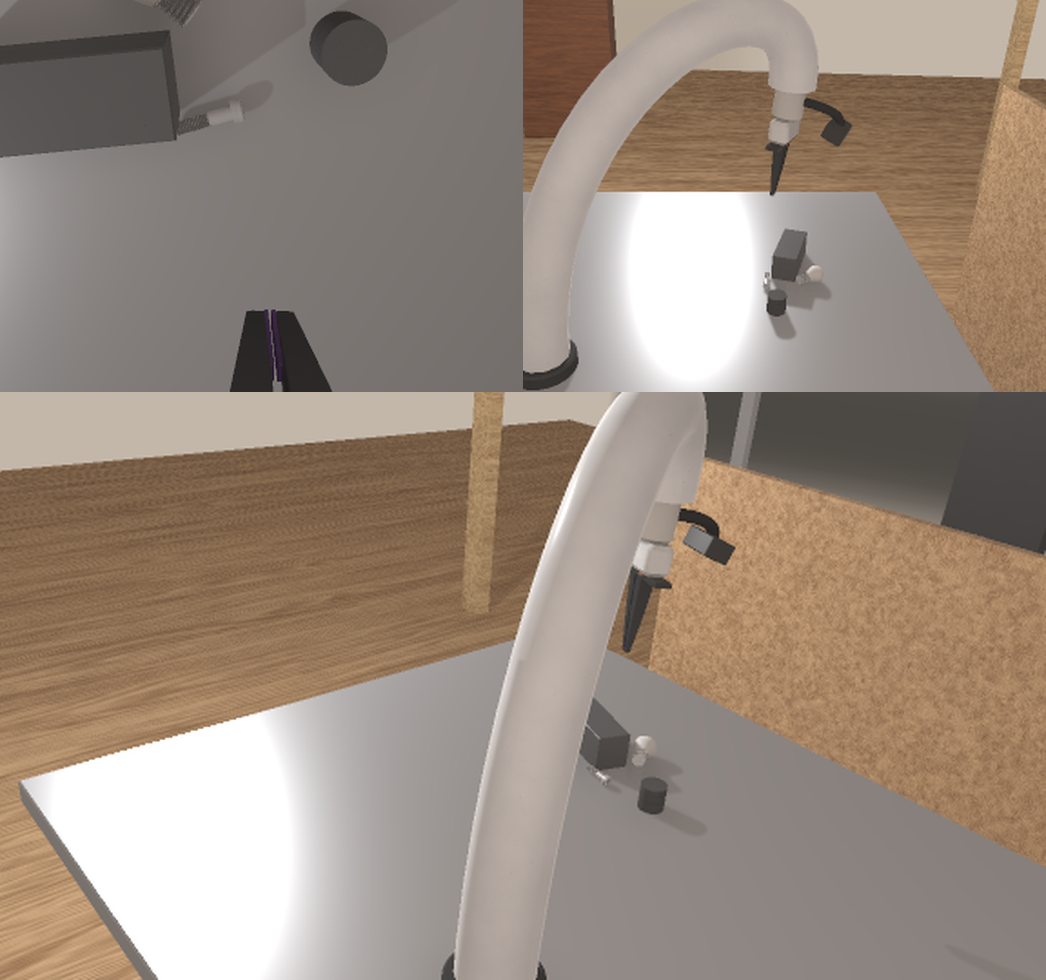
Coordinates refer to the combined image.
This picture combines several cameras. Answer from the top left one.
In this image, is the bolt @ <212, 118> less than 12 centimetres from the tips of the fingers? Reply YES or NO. NO
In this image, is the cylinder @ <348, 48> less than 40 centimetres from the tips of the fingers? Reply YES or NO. YES
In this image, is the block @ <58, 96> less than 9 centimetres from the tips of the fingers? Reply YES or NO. NO
